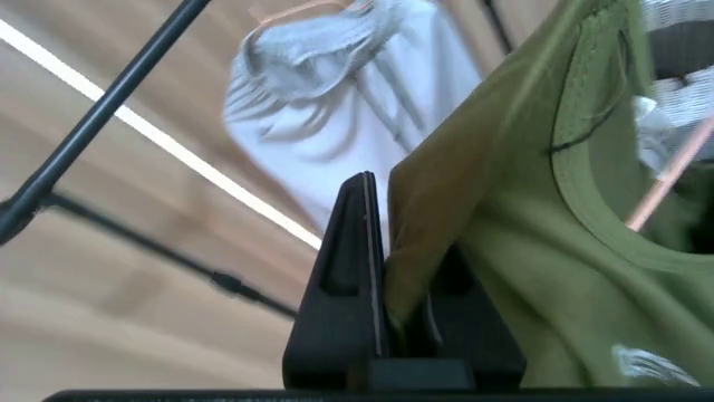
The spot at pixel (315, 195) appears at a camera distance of 76.9 centimetres.
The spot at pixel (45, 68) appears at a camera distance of 61.8 centimetres.
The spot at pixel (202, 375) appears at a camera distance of 105.2 centimetres.
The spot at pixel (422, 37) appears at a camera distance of 47.2 centimetres.
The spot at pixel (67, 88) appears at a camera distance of 64.1 centimetres.
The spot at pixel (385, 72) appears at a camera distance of 51.0 centimetres.
